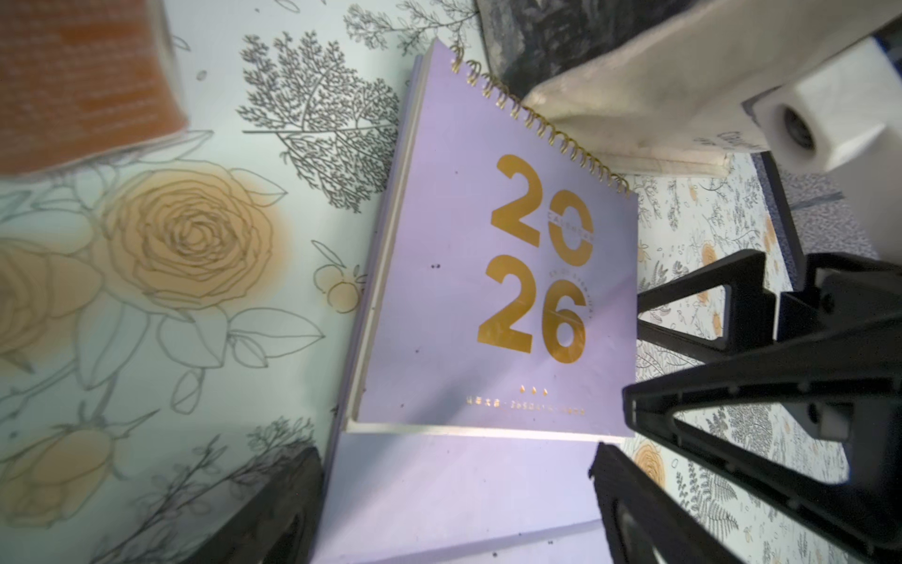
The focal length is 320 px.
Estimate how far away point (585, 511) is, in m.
0.158
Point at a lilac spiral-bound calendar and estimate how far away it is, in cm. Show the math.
Pixel: (496, 347)
Edge pixels: (486, 435), (506, 95)
Apparent span = sqrt((506 - 486)**2 + (435 - 95)**2) = 341 px
Physical span ~ 13.6 cm
Distance = focal length * physical span / apparent span = 320 * 13.6 / 341 = 12.8 cm
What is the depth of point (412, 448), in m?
0.114
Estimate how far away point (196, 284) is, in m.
0.089
